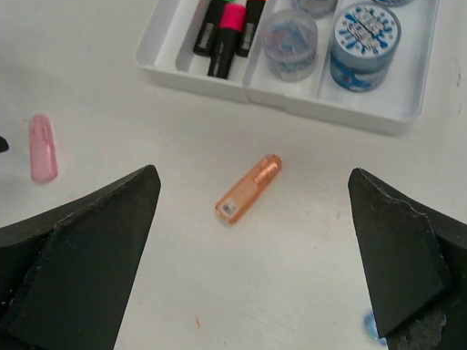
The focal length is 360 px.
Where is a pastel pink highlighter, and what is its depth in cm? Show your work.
Position in the image: (42, 148)
Edge pixels: (30, 149), (54, 148)
Apparent span = √((54 − 30)² + (149 − 148)²) = 24 px
Real span ≈ 2.7 cm
Distance = focal length × real span ÷ apparent span = 360 × 2.7 ÷ 24 = 40.5 cm
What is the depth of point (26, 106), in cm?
45.0
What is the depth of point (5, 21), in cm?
49.9
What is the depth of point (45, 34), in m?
0.482
